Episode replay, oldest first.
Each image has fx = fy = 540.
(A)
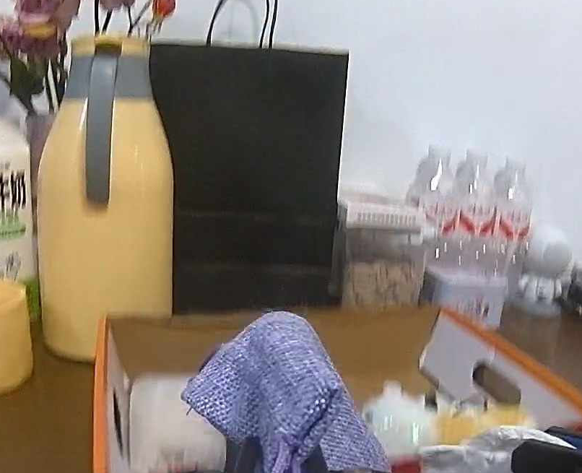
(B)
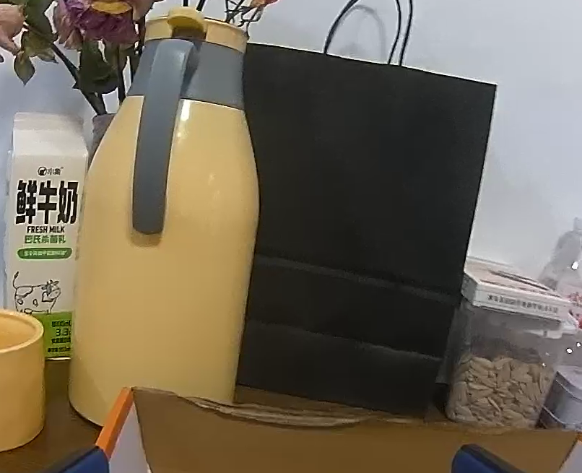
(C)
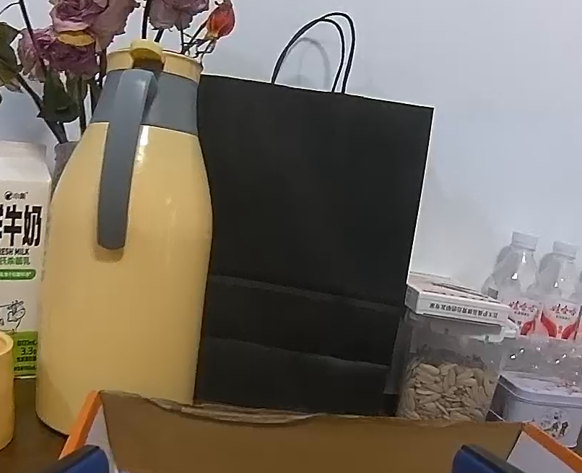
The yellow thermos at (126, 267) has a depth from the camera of 38 cm.
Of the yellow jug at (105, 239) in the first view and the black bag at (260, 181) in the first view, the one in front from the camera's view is the yellow jug.
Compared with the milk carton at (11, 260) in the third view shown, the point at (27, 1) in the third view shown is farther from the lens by 14 cm.
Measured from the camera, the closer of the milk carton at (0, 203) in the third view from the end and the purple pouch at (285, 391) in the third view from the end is the purple pouch.
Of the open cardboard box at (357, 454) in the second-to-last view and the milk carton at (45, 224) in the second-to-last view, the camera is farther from the milk carton.
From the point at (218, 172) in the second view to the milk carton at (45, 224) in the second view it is 19 cm.
